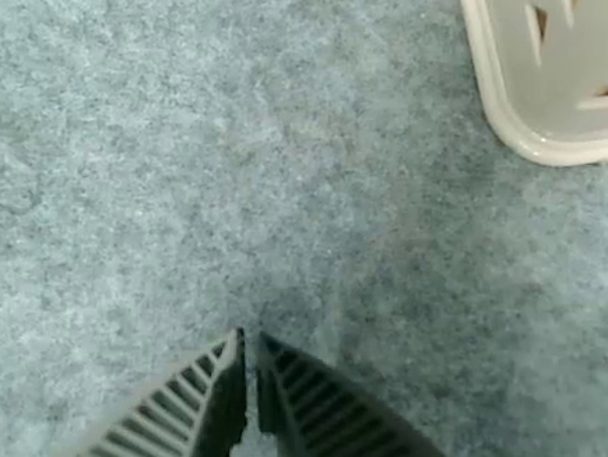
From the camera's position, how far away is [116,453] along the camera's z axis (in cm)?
9.3

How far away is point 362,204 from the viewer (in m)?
0.150

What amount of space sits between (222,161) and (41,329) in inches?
2.20

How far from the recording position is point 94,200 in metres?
0.146

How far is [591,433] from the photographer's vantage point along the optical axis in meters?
0.147

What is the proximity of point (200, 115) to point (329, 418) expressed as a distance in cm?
8.0

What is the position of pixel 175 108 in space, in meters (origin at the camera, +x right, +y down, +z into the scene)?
(-0.031, -0.029, 0.150)

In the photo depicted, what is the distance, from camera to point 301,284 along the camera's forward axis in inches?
5.77

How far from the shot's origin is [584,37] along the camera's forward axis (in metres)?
0.116

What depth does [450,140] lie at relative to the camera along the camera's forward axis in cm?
15.4

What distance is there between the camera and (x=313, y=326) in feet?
0.477

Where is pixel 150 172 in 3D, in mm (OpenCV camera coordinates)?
(-36, -13, 148)

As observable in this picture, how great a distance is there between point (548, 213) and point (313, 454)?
0.090 meters

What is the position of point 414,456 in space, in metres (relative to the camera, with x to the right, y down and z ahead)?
(0.016, 0.032, 0.091)

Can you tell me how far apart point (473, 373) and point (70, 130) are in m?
0.109

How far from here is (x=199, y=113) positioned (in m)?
0.150

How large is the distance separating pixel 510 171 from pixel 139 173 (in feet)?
0.289

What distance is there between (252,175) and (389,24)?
0.050 meters
